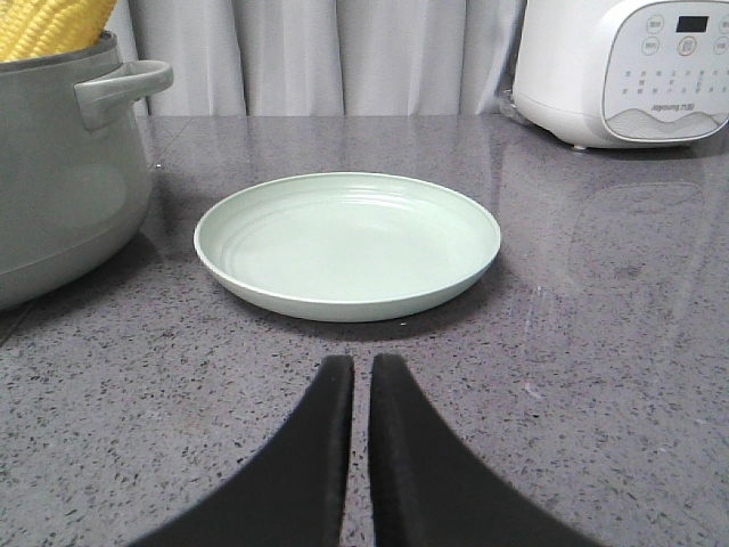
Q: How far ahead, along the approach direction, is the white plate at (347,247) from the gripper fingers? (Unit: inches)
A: 10.5 inches
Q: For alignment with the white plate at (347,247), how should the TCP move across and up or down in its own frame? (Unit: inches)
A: Left by 0.3 inches and down by 2.5 inches
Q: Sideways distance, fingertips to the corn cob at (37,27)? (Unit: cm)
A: Left by 18.2 centimeters
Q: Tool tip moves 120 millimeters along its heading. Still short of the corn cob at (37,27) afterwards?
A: Yep
